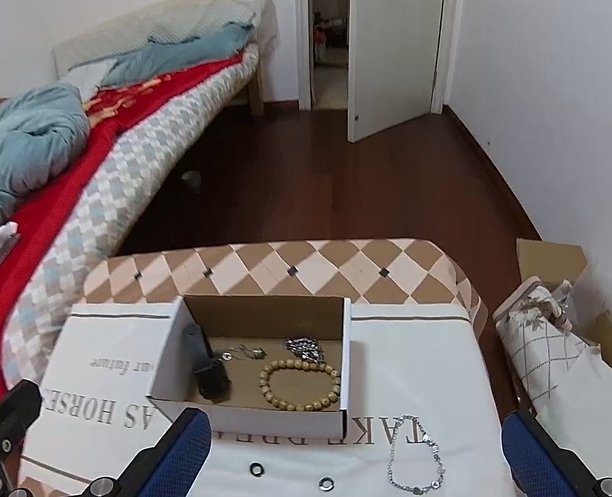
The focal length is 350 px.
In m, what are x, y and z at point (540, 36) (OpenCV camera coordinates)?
(0.800, -0.846, 0.914)

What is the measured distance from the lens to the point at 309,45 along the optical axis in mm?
1976

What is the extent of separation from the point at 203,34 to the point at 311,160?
109.7 cm

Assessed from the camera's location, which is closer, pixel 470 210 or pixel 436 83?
pixel 470 210

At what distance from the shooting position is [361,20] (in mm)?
1380

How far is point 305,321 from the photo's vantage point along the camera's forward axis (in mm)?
370

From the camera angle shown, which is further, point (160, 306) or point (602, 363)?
point (602, 363)

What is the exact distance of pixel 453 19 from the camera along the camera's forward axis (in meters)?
1.70

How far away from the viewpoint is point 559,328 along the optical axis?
662 millimetres

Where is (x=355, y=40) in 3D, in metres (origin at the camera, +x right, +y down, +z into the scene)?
(0.191, -0.986, 1.436)

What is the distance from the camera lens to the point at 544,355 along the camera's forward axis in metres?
0.58

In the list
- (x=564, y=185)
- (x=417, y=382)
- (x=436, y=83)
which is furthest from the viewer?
(x=436, y=83)

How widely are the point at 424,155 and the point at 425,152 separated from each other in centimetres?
4.3

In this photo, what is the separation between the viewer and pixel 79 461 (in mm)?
285

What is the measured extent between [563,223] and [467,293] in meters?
0.73

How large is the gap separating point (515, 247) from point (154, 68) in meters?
1.97

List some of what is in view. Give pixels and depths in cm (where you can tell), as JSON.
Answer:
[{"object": "open cardboard box", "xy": [170, 348], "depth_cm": 32.4}, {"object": "silver necklace", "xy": [418, 457]}, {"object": "wooden bead bracelet", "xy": [300, 386]}, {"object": "metal chain", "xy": [304, 348]}, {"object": "door", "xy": [393, 26], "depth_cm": 152.5}, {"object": "black ring", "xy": [257, 469]}]

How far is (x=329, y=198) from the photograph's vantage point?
1.42 meters
